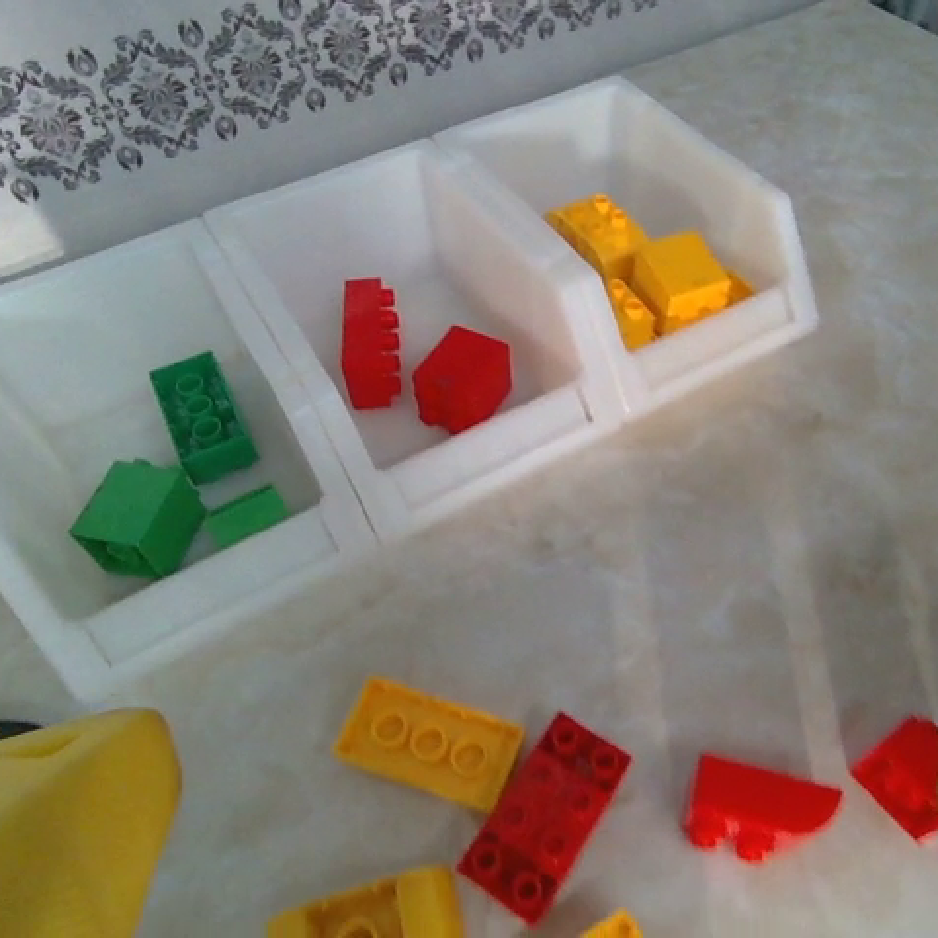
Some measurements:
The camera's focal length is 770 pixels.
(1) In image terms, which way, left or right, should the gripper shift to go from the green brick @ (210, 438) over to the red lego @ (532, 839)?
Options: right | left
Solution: right
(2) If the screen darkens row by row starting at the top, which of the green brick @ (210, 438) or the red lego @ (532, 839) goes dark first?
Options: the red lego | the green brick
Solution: the green brick
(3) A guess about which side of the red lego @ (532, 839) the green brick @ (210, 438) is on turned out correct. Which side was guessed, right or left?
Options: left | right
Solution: left
